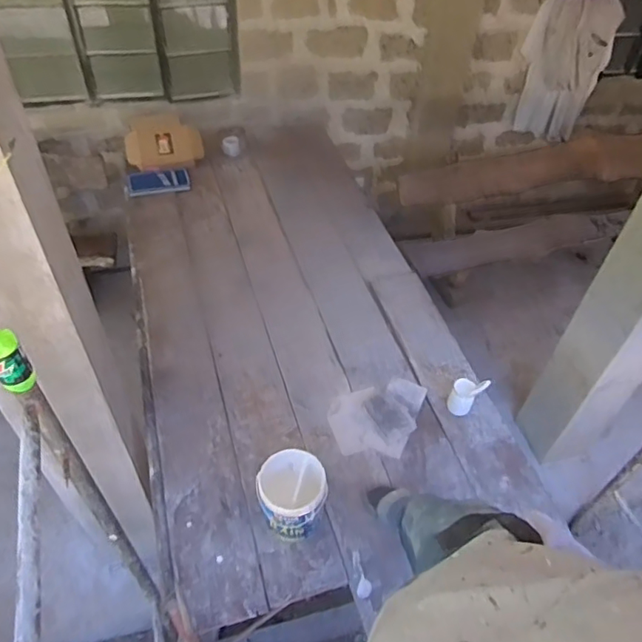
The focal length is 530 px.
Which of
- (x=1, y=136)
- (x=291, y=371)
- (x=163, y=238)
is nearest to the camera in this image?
(x=1, y=136)

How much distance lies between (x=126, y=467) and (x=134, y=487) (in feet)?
0.28

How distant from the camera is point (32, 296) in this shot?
3.640 feet

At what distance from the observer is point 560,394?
217.5 cm

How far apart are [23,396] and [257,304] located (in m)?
1.17

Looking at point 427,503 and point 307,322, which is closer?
point 427,503

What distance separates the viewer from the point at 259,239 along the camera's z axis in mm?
2331

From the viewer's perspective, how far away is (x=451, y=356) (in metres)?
1.86

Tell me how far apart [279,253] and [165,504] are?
3.887 ft

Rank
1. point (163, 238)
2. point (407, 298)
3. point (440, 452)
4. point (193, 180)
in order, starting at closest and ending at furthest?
point (440, 452), point (407, 298), point (163, 238), point (193, 180)

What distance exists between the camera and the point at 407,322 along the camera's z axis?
1959 millimetres

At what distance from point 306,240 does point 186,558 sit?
1431 mm

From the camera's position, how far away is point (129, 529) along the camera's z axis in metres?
1.62

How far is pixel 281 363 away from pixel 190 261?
0.68m

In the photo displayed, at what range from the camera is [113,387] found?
1.49 meters

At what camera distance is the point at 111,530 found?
52.80 inches

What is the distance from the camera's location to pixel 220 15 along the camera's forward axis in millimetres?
2549

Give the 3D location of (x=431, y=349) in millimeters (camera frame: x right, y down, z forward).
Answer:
(396, 102, 1893)

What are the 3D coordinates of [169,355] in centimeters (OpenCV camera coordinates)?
(-51.8, 11.8, 181.0)

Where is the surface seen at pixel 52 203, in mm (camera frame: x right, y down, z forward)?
(-586, -255, 1153)

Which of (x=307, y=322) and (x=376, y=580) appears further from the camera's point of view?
(x=307, y=322)

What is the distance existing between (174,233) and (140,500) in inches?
45.66
